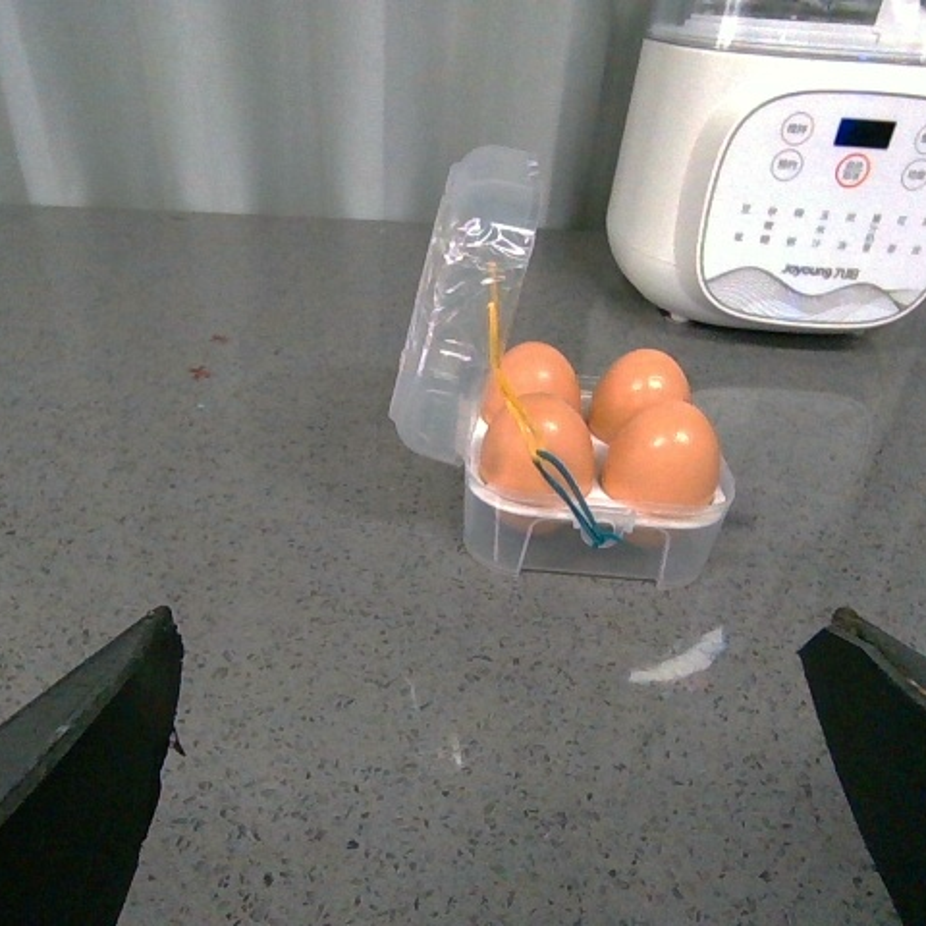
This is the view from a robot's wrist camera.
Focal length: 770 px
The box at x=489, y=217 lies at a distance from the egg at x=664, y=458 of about 10.2 cm.
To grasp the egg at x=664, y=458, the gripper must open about 3.9 cm.
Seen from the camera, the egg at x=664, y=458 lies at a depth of 26.4 cm.
